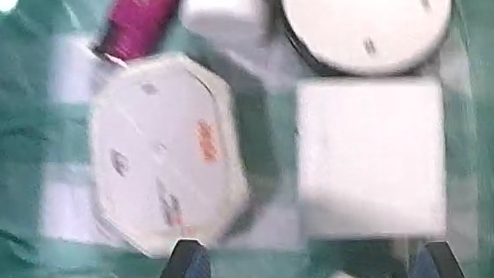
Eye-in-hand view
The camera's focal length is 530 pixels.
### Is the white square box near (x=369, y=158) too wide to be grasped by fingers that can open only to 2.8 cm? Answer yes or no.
yes

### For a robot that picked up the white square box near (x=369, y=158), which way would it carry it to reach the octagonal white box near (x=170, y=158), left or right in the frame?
left

